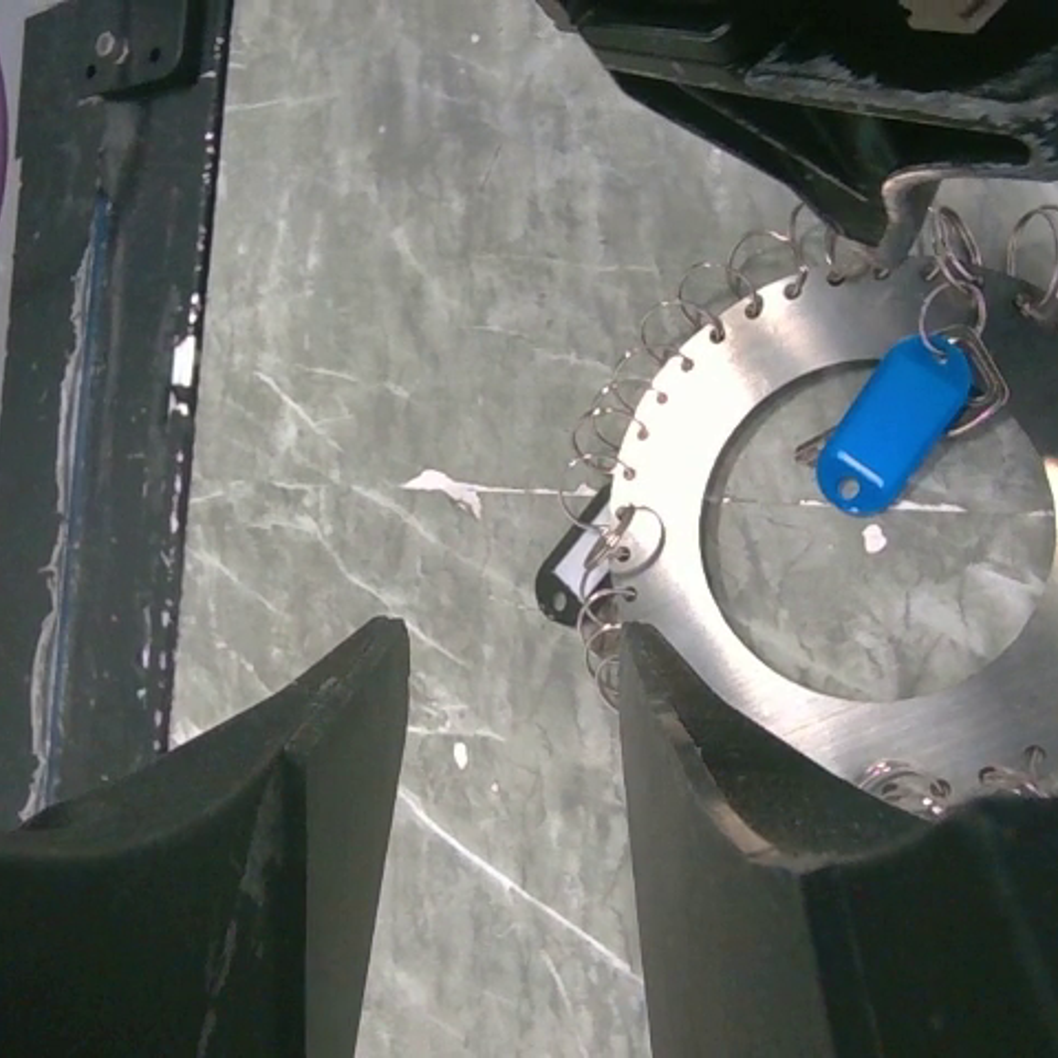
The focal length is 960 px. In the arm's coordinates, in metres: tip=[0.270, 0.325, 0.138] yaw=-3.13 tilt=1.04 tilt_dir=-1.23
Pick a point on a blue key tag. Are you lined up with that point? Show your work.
Blue key tag: at (907, 408)
Spot straight below the gripper: (749, 630)
Gap right in the image: about 0.044 m
Gap up in the image: about 0.054 m
Image right, in the arm's axes = (cos(yaw), sin(yaw)) = (cos(-3.13), sin(-3.13)) = (-1.000, -0.012)
Image up, in the arm's axes = (-sin(yaw), cos(yaw)) = (0.012, -1.000)
Move = gap right * image right + gap up * image up = 0.044 * (-1.000, -0.012) + 0.054 * (0.012, -1.000) = (-0.043, -0.055) m
Goal = tip + move = (0.270, 0.325) + (-0.043, -0.055) = (0.227, 0.270) m
Distance to move = sqrt((-0.043)^2 + (-0.055)^2) = 0.070 m
Lined up (within 0.02 m)? 0.070 >= 0.02, so no
